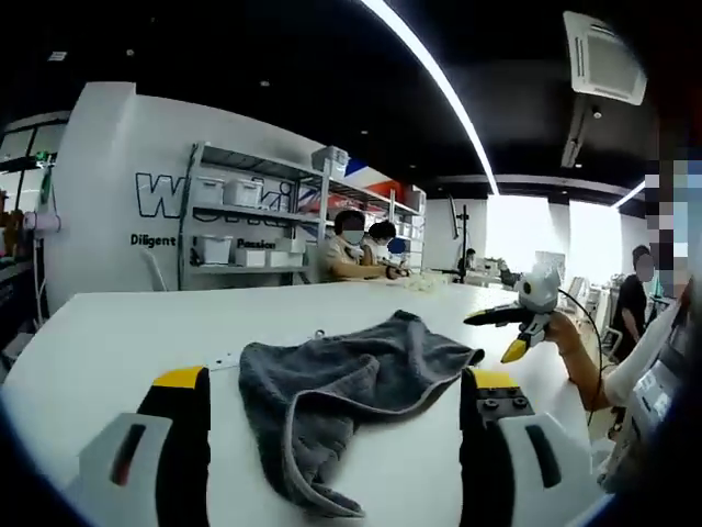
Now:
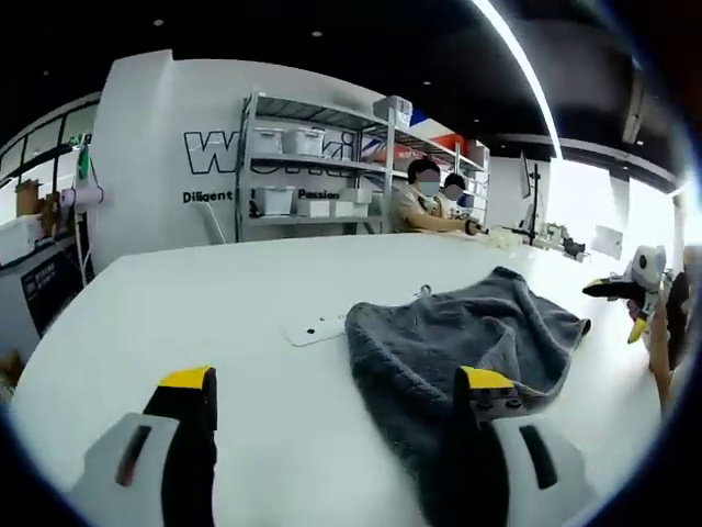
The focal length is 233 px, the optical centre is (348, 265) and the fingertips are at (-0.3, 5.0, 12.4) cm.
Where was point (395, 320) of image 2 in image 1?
[282, 356]
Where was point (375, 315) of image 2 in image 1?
[264, 352]
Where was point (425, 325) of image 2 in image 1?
[306, 360]
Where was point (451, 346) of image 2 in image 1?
[320, 375]
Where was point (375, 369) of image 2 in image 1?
[251, 386]
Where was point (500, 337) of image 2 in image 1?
[361, 369]
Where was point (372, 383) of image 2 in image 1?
[249, 396]
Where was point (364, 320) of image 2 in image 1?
[253, 354]
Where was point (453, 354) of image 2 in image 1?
[319, 380]
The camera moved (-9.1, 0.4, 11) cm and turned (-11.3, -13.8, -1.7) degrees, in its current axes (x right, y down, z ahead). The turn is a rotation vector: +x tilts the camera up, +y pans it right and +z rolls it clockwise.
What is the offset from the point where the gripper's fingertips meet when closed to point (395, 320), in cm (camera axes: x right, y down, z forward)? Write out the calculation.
Match in image 1: (282, 356)
Lens distortion: too large to triangulate
Estimated depth ~ 29.8 cm
Right of the camera ~ 6.1 cm
Down from the camera ~ 7.2 cm
Offset = (right, down, depth) - fingertips = (6.1, 7.2, 29.8) - (-0.3, 5.0, 12.4) = (6.4, 2.2, 17.4) cm
Between the fingers? no
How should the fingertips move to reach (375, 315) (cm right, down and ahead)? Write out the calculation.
Match in image 1: (264, 352)
Lens distortion: too large to triangulate
Estimated depth ~ 28.9 cm
Right of the camera ~ 3.4 cm
Down from the camera ~ 6.4 cm
Offset = (right, down, depth) - fingertips = (3.4, 6.4, 28.9) - (-0.3, 5.0, 12.4) = (3.7, 1.4, 16.5) cm
Between the fingers? no
